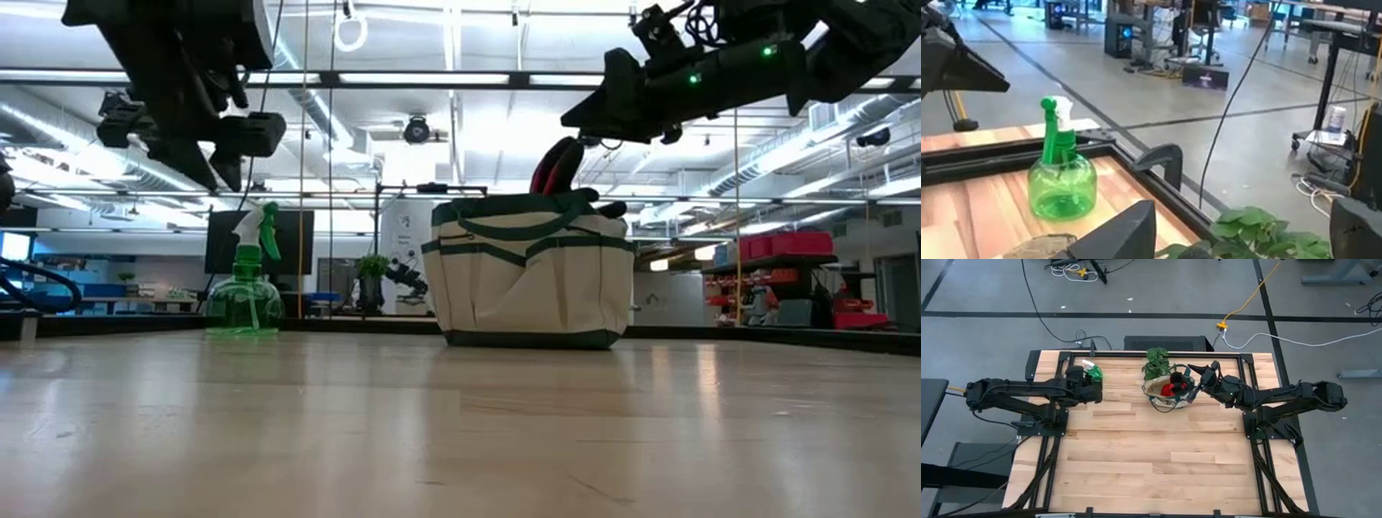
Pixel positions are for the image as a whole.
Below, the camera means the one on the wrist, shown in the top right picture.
Between the spray bottle at (x=1061, y=170) and the spot at pixel (x=1121, y=14), what's closest to the camera?
Answer: the spray bottle at (x=1061, y=170)
which one is more distant the spot at pixel (x=1299, y=207) or the spot at pixel (x=1285, y=165)
Answer: the spot at pixel (x=1285, y=165)
For this image, determine the depth of the spot at pixel (x=1188, y=203).
Answer: ~1.8 feet
